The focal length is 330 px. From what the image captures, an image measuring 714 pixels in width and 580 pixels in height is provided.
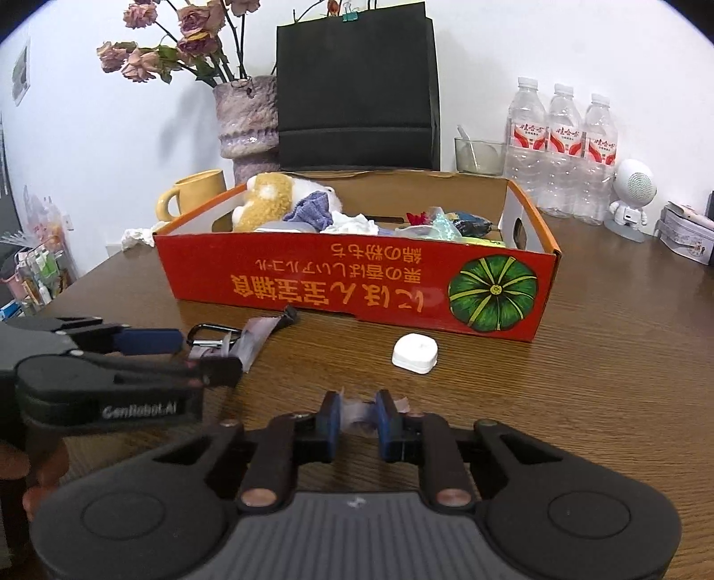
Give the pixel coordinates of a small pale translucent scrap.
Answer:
(357, 413)

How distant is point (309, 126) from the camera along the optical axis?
1.511 ft

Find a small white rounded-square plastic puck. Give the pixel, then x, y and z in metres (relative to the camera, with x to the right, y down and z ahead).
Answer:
(415, 354), at (0.036, 0.020, 0.204)

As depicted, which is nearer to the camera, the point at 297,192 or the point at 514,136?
the point at 297,192

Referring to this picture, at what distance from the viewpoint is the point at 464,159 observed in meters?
0.477

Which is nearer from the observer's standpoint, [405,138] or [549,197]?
[405,138]

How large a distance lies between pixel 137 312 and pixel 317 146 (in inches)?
14.46

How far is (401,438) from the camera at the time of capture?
92mm

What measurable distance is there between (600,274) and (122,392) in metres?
0.424

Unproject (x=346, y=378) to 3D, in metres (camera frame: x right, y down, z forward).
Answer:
(-0.007, 0.035, 0.205)

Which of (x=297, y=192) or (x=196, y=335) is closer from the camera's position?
(x=196, y=335)

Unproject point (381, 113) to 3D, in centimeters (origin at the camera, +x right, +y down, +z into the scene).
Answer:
(3.4, -30.3, 41.4)

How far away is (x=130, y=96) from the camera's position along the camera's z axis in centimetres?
62.3

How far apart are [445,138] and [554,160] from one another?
0.632 ft

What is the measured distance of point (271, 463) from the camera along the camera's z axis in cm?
6.8

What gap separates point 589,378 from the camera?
185mm

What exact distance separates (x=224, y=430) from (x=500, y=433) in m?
0.075

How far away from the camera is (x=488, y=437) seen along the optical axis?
80mm

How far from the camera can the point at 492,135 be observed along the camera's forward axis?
47.1 cm
